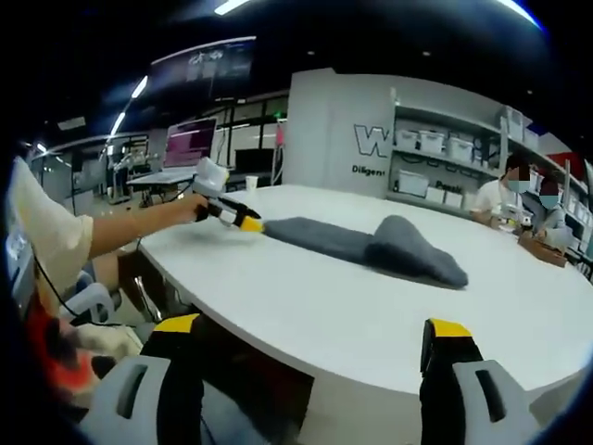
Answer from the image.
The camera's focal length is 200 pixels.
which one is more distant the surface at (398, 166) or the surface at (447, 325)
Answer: the surface at (398, 166)
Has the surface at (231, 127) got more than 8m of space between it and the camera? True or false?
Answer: false
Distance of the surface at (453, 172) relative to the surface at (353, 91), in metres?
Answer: 1.94m
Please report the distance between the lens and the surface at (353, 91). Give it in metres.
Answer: 2.43m
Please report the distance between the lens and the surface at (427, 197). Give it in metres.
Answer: 2.09m
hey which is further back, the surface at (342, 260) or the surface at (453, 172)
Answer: the surface at (453, 172)
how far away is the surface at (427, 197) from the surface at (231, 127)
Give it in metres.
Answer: 4.54m
